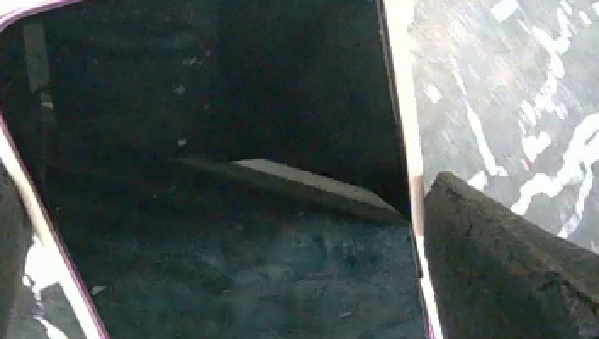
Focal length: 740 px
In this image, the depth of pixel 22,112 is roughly 130 millimetres.
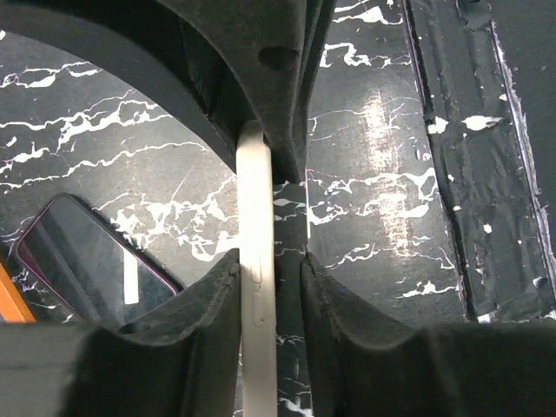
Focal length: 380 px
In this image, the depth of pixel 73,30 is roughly 67 millimetres.
